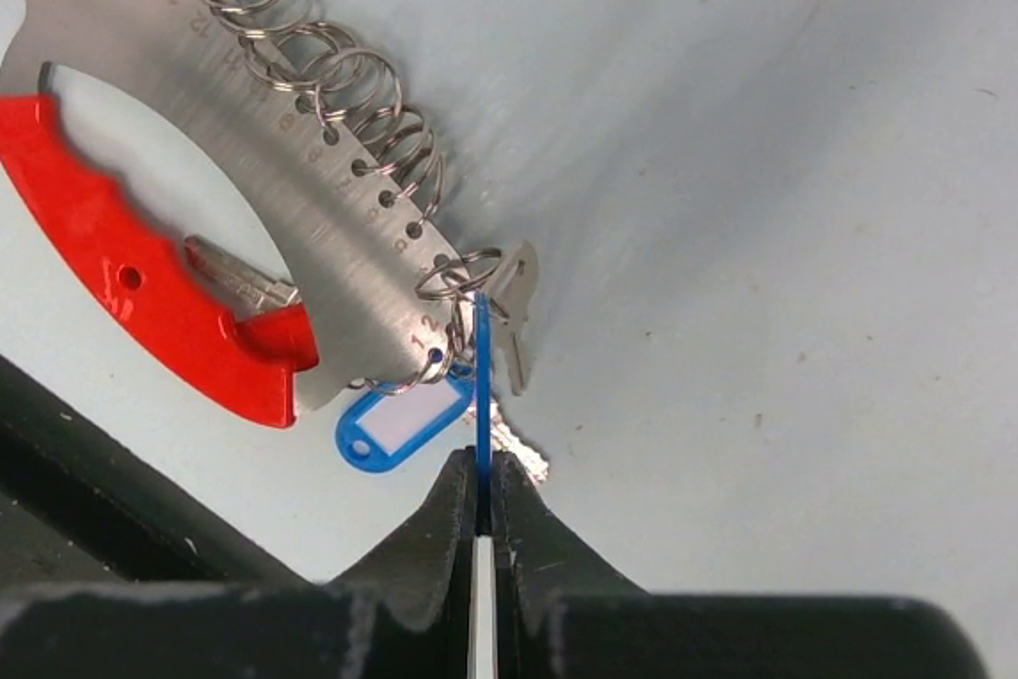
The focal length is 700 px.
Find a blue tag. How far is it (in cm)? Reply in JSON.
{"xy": [404, 427], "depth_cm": 20.5}
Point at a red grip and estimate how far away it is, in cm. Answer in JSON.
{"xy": [111, 249], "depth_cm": 19.1}
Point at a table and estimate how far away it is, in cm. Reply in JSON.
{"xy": [768, 169], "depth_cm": 17.3}
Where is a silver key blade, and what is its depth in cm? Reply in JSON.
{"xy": [514, 320], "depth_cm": 18.6}
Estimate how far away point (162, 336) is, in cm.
19.7
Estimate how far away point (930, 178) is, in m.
0.169
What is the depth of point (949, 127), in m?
0.165
